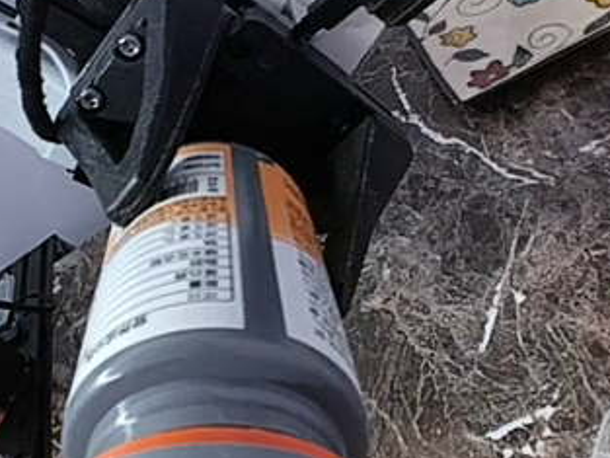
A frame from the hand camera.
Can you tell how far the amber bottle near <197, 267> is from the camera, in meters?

0.113 meters

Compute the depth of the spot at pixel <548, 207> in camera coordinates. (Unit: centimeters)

42.1 centimeters

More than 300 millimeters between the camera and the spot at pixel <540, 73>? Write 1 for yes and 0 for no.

1

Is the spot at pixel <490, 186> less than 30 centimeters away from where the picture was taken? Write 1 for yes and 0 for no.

0

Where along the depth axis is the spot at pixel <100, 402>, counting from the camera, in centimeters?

9.4 centimeters

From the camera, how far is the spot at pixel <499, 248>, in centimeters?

42.0 centimeters

